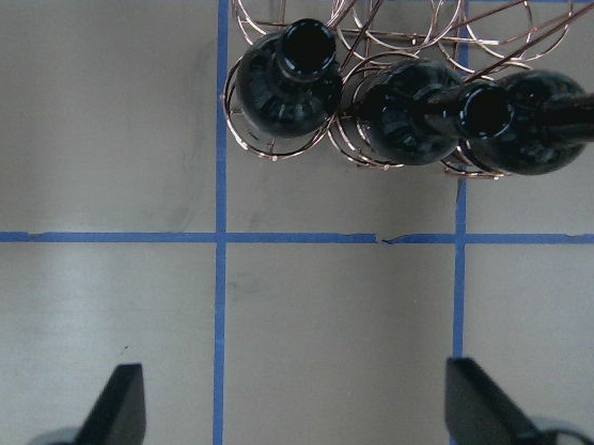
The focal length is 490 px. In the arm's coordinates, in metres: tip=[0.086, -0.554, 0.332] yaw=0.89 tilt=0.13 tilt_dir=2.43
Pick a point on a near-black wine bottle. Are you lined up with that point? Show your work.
Near-black wine bottle: at (549, 129)
Where the gripper would land: (267, 258)
Offset right in the picture ≈ 0.167 m
Offset up in the picture ≈ 0.097 m
Picture right, in the arm's axes = (cos(yaw), sin(yaw)) = (cos(0.89), sin(0.89)) = (0.629, 0.777)
Picture up, in the arm's axes = (-sin(yaw), cos(yaw)) = (-0.777, 0.629)
Move = offset right × picture right + offset up × picture up = 0.167 × (0.629, 0.777) + 0.097 × (-0.777, 0.629) = (0.030, 0.191) m
Goal = tip + move = (0.086, -0.554) + (0.030, 0.191) = (0.116, -0.363) m
Length of the move = √(0.030² + 0.191²) = 0.193 m
Lined up (within 0.02 m)? 0.193 ≥ 0.02, so no
